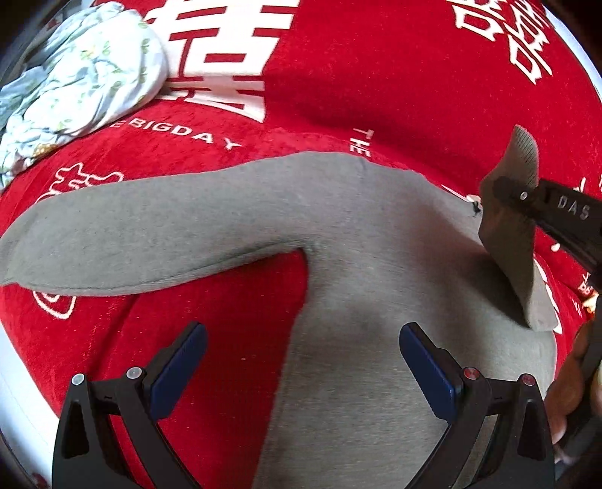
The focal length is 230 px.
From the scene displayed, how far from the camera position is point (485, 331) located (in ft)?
0.57

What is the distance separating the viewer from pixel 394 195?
0.840ft

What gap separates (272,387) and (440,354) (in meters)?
0.10

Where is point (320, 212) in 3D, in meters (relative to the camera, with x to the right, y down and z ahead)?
(0.015, -0.039, 0.202)

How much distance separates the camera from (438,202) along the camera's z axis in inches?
11.23

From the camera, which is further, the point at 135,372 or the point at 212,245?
the point at 212,245

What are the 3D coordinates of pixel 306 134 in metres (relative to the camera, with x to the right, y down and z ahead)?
(0.006, -0.206, 0.352)

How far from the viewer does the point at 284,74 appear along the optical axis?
0.28 m

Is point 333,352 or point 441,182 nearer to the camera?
point 333,352

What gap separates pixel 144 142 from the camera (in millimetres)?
232

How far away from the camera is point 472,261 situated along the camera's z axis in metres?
0.23

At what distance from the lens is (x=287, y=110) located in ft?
1.13

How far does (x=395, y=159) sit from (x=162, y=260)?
0.37 meters

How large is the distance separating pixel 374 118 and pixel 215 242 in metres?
0.30

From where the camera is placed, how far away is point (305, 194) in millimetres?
213

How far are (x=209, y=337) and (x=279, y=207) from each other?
0.395ft

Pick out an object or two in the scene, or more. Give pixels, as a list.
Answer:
- sleeve (508, 233)
- crumpled pale floral garment (83, 75)

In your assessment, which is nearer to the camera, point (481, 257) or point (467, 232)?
point (481, 257)
